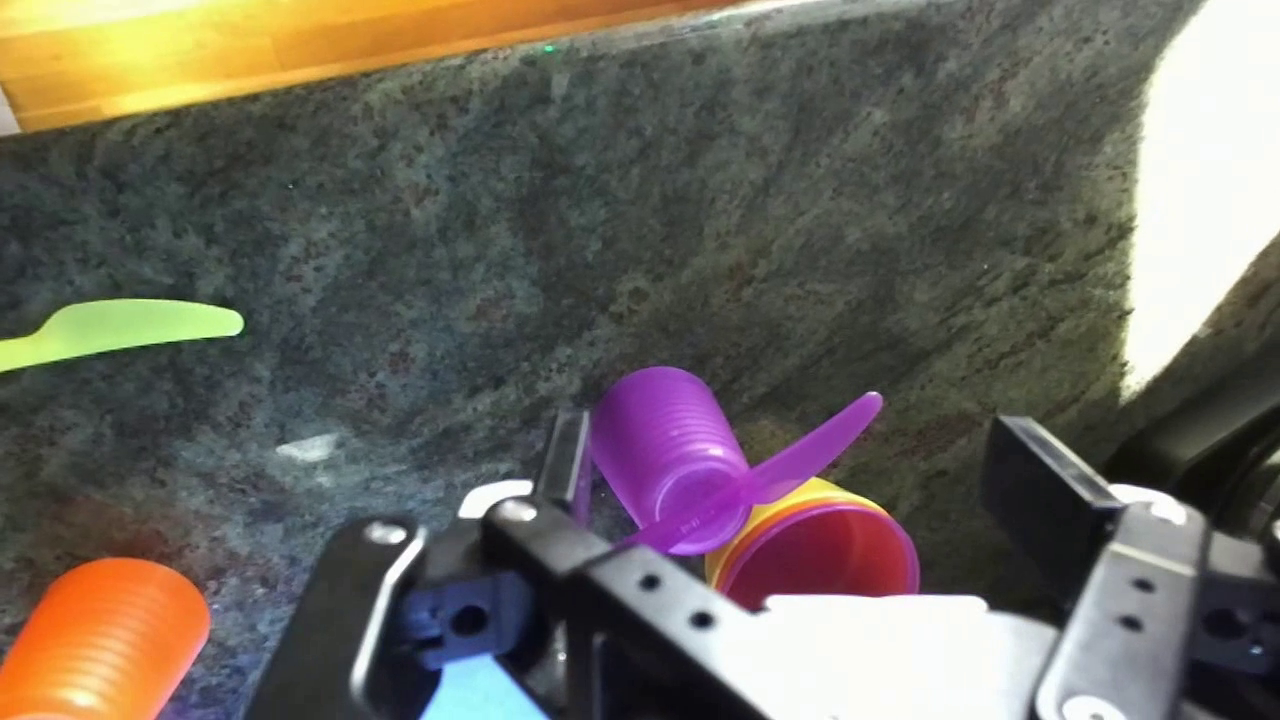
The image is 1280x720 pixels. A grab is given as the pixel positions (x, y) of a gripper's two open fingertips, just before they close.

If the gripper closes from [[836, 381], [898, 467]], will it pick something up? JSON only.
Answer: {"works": false, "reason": "off_balance"}

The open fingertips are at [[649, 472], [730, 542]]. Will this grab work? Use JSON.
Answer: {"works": false, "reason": "finger_hits_object"}

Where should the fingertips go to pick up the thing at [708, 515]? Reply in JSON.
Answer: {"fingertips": [[643, 546], [724, 407]]}

